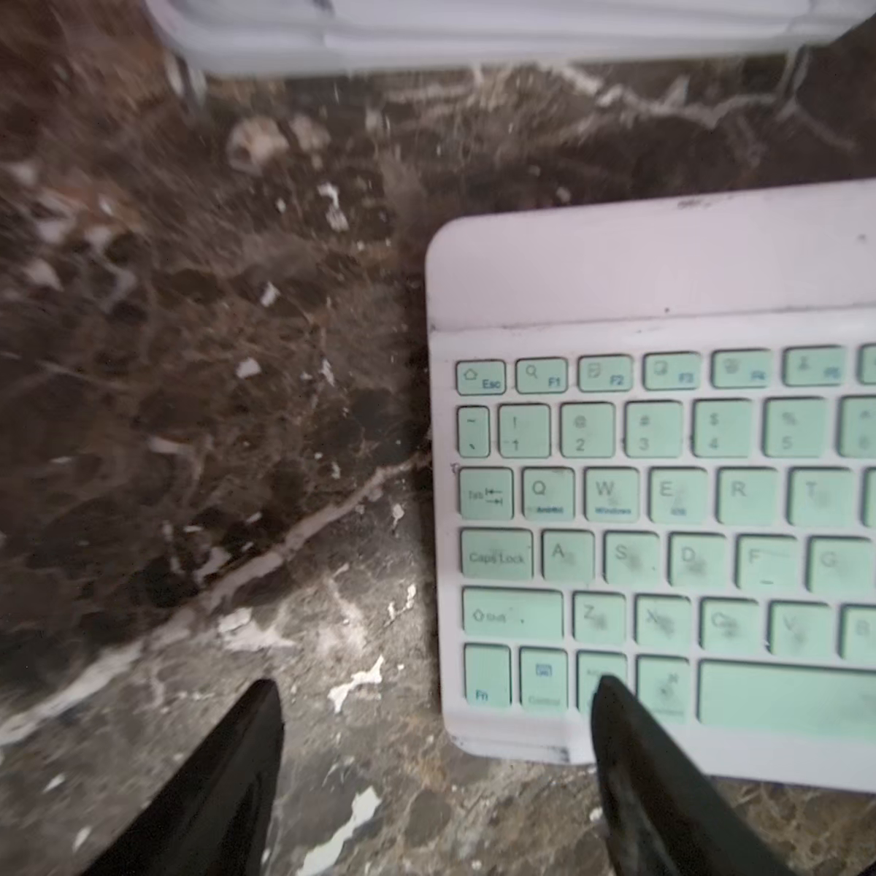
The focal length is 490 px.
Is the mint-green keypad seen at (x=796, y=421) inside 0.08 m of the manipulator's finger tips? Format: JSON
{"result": false}
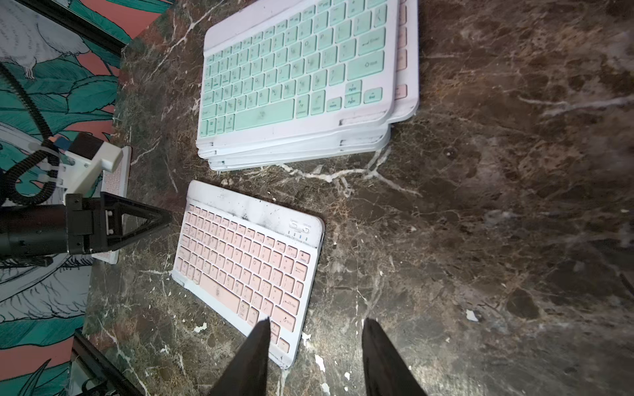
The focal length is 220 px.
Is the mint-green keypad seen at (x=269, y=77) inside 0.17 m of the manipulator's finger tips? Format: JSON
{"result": false}
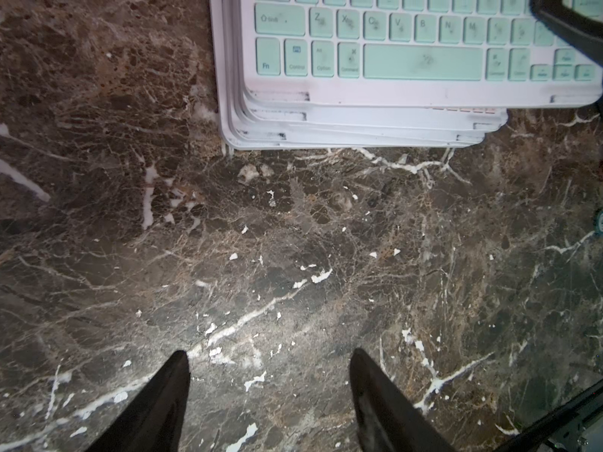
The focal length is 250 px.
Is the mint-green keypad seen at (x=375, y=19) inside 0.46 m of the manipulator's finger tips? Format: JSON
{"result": true}
